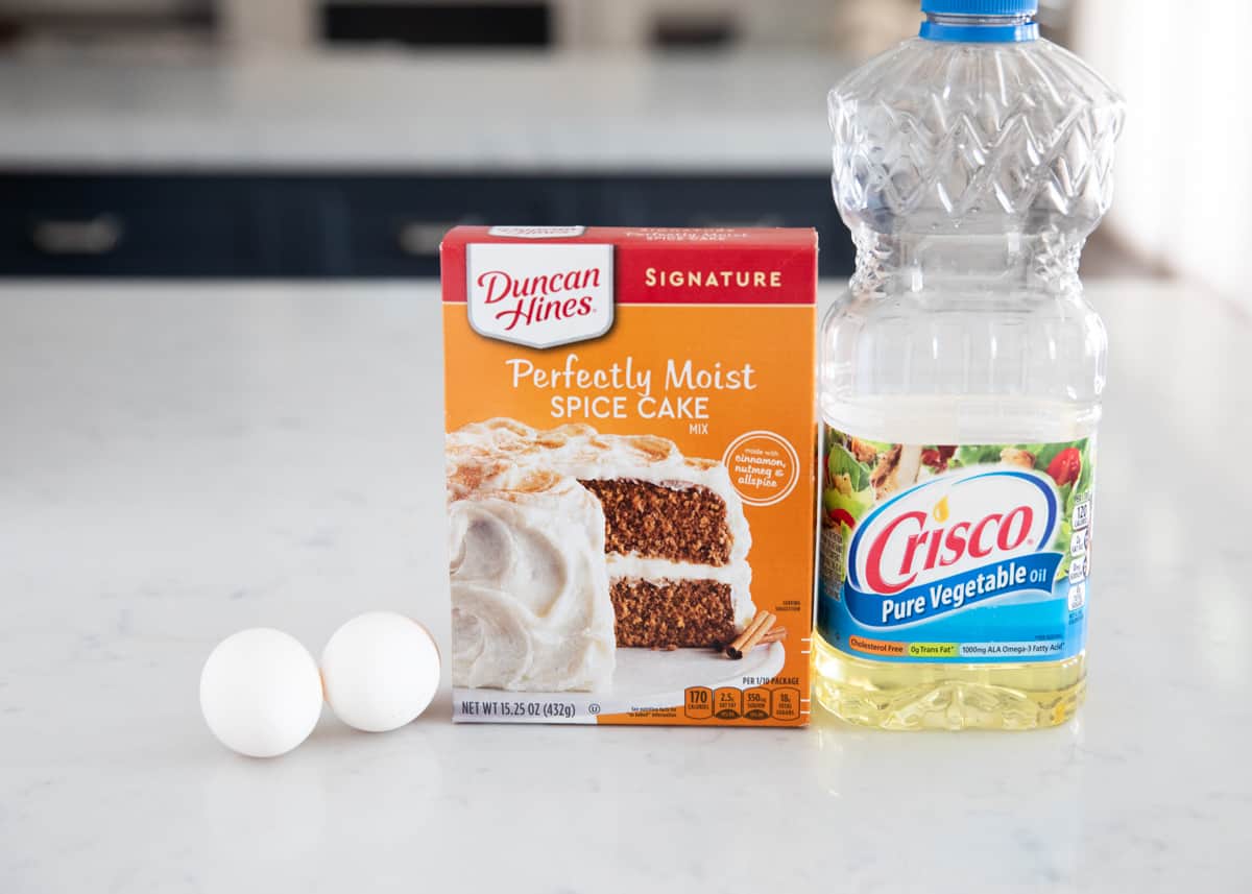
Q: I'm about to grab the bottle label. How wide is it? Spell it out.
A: four inches
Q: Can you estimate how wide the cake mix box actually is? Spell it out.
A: five inches
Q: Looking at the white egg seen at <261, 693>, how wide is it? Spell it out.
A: two inches
